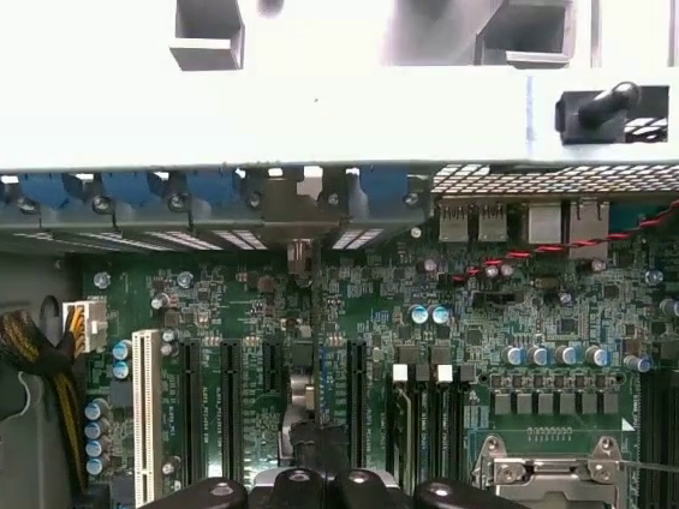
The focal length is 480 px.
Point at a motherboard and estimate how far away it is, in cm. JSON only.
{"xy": [477, 366], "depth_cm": 23.0}
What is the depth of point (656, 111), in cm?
8.2
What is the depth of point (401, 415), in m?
0.219
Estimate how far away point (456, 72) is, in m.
0.081
